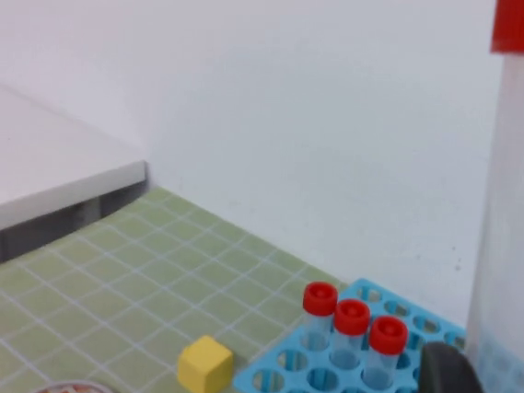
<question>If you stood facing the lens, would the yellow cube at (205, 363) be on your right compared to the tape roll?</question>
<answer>no</answer>
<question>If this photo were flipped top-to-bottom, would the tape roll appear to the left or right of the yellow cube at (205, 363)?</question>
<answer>left</answer>
